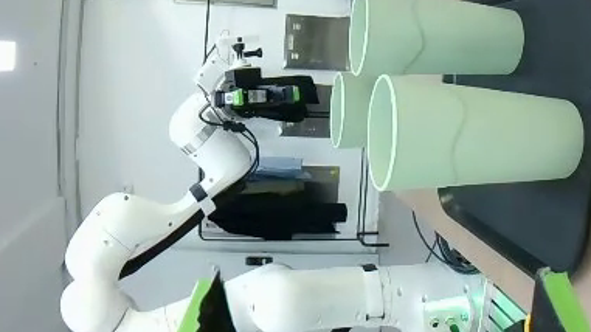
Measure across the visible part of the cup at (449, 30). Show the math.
True size ≈ 17.3 cm
Edges: (349, 30), (523, 30)
Size in the image = 523 − 349 = 174 px
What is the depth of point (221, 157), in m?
1.03
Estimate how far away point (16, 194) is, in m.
3.18
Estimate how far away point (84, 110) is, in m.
4.03
